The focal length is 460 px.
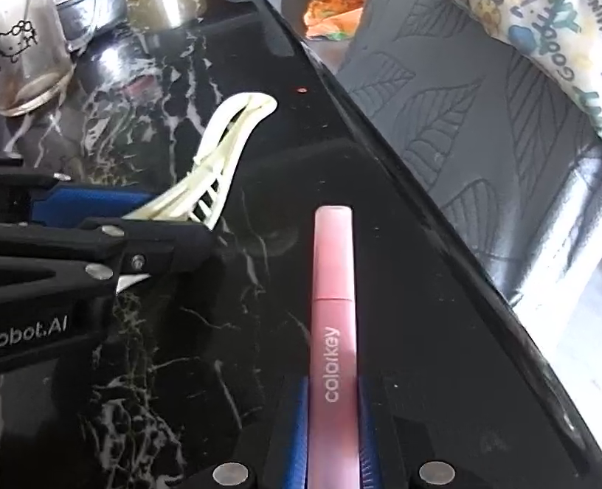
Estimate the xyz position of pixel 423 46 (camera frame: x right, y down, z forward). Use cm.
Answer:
(11.4, -19.0, 39.4)

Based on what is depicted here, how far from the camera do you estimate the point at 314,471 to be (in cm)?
10.4

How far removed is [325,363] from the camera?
0.122m

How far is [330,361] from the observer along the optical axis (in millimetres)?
122

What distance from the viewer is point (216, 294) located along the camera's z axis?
160 mm

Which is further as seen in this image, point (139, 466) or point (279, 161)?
point (279, 161)

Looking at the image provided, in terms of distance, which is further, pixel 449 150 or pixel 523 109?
pixel 449 150

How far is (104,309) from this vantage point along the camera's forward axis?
100 millimetres

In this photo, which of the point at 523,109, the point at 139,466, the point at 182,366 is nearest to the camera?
the point at 139,466

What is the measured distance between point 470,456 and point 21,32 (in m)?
0.350

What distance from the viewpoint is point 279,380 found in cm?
13.6

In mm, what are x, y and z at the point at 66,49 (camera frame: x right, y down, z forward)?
(-185, -153, 298)

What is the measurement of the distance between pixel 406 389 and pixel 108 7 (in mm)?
412

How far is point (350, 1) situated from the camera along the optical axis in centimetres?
184.4

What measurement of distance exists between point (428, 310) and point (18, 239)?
0.124 meters

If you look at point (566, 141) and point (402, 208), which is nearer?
point (402, 208)

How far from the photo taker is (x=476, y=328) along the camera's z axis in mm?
138

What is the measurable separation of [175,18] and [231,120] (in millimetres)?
277

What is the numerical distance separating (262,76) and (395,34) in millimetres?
238

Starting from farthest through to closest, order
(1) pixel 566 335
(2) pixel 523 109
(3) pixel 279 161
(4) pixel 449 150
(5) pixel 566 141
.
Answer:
(1) pixel 566 335 > (4) pixel 449 150 > (2) pixel 523 109 > (5) pixel 566 141 > (3) pixel 279 161

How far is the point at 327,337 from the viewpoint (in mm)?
127

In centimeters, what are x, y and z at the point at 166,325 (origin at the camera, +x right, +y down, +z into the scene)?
(-4.8, 2.8, 15.4)

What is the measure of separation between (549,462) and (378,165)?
0.454 feet
